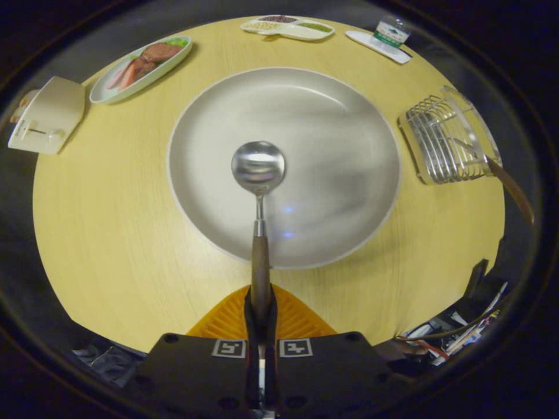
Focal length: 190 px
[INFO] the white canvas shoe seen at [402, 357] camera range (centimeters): Not in the image
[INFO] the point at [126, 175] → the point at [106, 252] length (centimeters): 11.4
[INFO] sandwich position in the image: Not found
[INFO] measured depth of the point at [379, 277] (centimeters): 16.4
